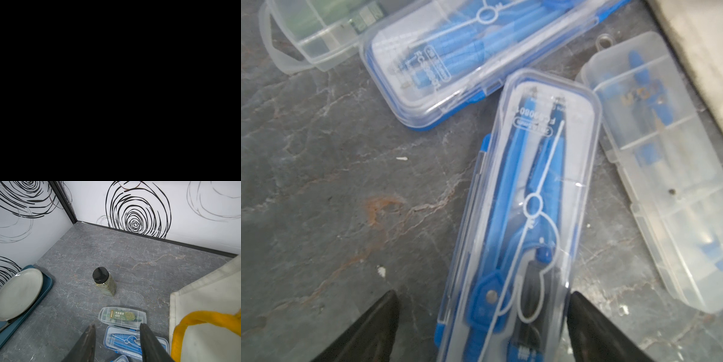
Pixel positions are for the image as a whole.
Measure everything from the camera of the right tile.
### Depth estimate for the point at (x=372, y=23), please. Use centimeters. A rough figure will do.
approximately 10 cm

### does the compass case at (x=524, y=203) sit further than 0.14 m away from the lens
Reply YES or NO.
NO

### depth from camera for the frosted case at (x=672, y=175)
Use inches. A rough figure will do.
approximately 4 in

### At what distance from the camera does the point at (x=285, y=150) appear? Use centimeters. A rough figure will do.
approximately 10 cm

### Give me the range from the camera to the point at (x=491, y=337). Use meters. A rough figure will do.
approximately 0.08 m

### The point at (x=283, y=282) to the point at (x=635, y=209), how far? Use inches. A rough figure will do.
approximately 7 in

